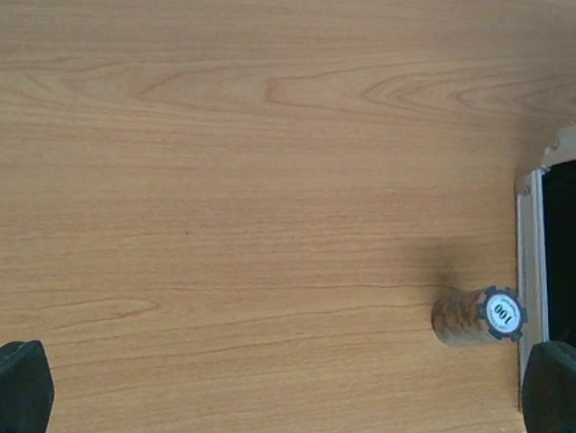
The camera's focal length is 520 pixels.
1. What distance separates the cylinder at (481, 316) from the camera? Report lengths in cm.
Close to 36 cm.
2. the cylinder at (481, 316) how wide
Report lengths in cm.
Just about 4 cm.
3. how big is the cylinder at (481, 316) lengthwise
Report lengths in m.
0.07 m.
